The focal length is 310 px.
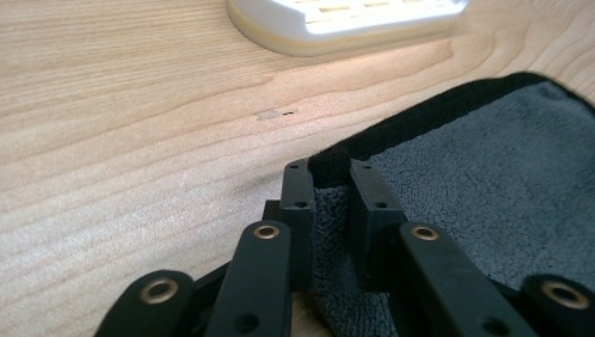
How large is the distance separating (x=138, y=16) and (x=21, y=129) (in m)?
0.073

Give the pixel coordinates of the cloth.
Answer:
(493,169)

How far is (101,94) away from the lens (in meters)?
0.116

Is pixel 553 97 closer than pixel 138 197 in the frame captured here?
No

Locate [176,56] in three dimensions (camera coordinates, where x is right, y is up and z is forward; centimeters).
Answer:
(-5.4, 5.0, 13.5)

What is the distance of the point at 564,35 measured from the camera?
25.8cm

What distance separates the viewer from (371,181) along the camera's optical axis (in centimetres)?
8.7

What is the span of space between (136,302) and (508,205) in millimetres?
137

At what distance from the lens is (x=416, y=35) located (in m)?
0.192

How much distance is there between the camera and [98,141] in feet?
0.351

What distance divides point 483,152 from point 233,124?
0.381ft

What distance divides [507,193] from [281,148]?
99 mm

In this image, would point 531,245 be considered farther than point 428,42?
No

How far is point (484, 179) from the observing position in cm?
13.2

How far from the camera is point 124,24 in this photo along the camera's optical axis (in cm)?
13.7

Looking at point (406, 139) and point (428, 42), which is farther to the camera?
point (428, 42)

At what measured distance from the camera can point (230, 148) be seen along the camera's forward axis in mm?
119

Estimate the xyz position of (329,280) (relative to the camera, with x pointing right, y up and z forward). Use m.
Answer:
(0.009, -0.031, 0.085)
